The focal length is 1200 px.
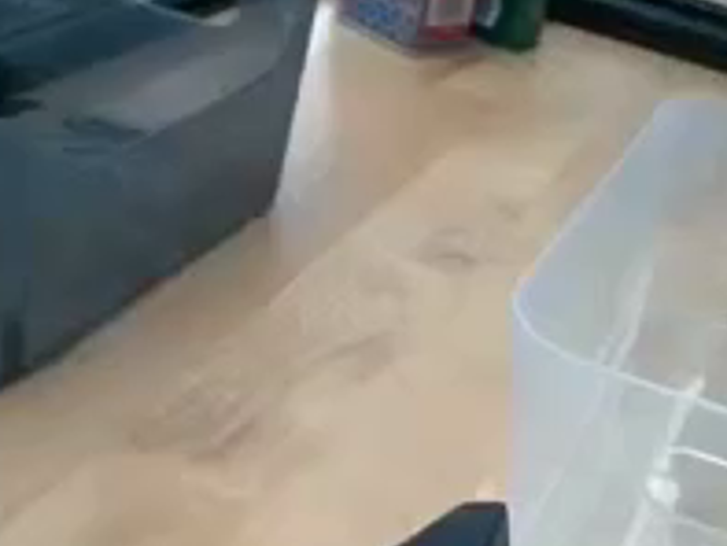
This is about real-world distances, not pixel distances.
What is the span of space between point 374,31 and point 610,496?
0.40m

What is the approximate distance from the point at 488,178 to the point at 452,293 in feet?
0.30

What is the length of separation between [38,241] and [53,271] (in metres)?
0.01

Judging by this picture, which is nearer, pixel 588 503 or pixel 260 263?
pixel 588 503

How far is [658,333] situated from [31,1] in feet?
0.89

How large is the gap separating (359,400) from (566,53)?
33.2 cm

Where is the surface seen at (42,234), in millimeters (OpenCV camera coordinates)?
(-83, -10, 345)

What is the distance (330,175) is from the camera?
46.9 centimetres

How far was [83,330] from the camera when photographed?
364 mm

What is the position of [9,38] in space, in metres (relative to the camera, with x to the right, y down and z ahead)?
(-0.130, -0.088, 0.497)

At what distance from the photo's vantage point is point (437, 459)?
32.7 centimetres

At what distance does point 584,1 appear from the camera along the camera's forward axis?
701mm

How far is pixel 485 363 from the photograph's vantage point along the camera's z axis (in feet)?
1.21

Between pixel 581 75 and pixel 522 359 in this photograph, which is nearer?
pixel 522 359

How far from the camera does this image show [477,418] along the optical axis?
1.127 ft

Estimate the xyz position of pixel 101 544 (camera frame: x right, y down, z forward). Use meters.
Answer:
(-0.059, 0.063, 0.288)

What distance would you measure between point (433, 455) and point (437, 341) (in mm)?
57

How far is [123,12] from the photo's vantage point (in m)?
0.47

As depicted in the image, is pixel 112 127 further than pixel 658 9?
No

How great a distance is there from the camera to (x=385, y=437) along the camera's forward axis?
0.33 m

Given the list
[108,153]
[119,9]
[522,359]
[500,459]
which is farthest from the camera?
[119,9]

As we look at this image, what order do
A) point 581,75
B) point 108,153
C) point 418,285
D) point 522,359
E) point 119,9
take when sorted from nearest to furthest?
1. point 522,359
2. point 108,153
3. point 418,285
4. point 119,9
5. point 581,75

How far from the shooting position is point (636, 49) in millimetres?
647
